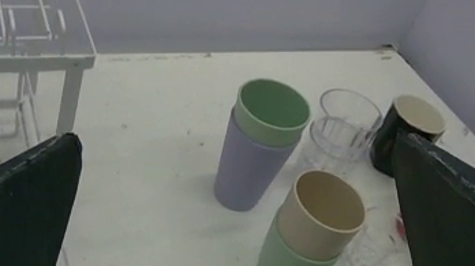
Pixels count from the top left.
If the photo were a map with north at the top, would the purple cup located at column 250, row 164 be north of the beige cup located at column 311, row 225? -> Yes.
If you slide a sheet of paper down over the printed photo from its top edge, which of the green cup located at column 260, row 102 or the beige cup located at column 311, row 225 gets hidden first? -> The green cup.
